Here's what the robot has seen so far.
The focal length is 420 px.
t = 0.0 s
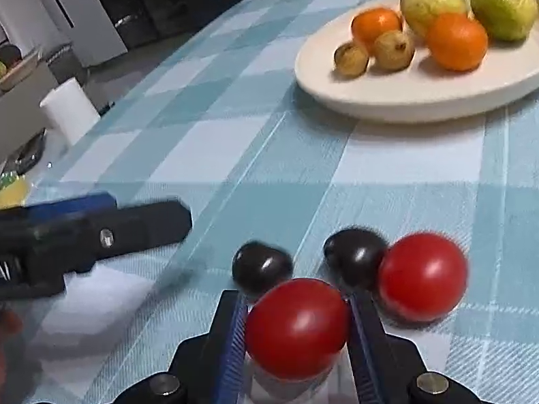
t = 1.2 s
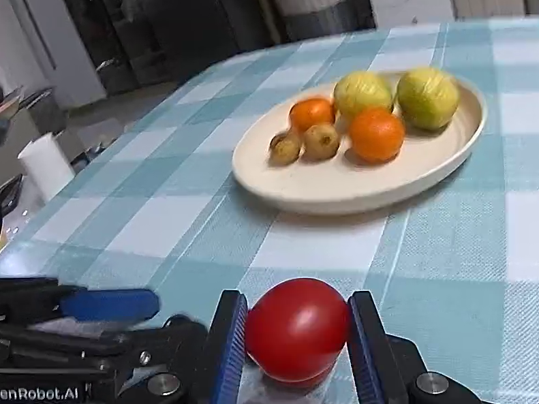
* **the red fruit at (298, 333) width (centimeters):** 2.7
